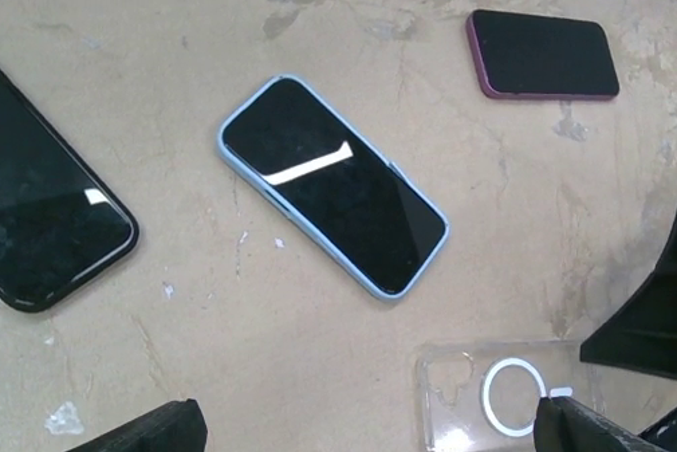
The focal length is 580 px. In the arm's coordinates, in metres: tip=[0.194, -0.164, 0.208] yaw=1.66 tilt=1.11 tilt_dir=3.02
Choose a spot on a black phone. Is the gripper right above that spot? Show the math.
Black phone: pixel (544, 59)
Where the gripper would land: (244, 430)
Gap right in the image ≈ 0.217 m
Gap up in the image ≈ 0.300 m
Image right, in the arm's axes = (cos(yaw), sin(yaw)) = (cos(1.66), sin(1.66)) = (-0.089, 0.996)
Image up, in the arm's axes = (-sin(yaw), cos(yaw)) = (-0.996, -0.089)
Move = gap right × image right + gap up × image up = 0.217 × (-0.089, 0.996) + 0.300 × (-0.996, -0.089) = (-0.318, 0.189) m
Goal = tip + move = (0.194, -0.164) + (-0.318, 0.189) = (-0.124, 0.025) m
Distance to move = √((-0.318)² + 0.189²) = 0.370 m
Lined up (within 0.02 m)? 0.370 ≥ 0.02, so no
